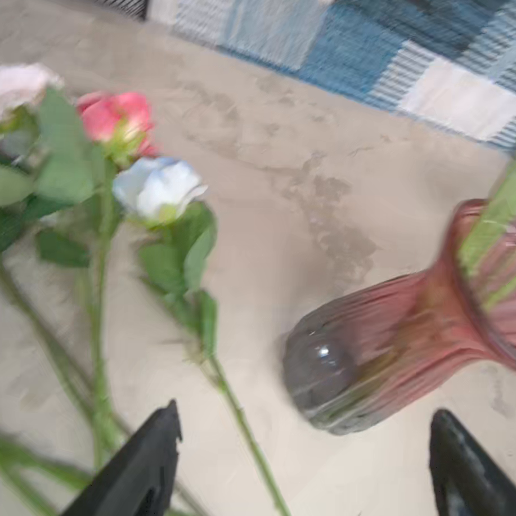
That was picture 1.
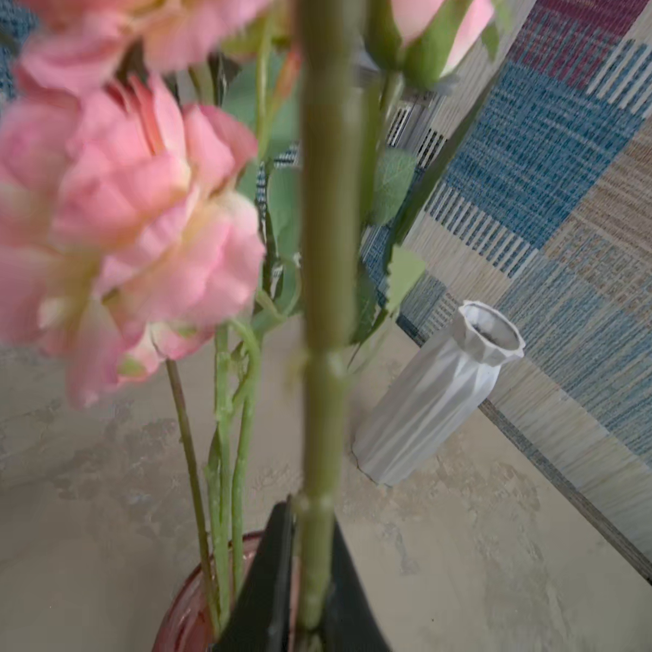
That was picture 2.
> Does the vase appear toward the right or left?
right
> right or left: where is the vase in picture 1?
right
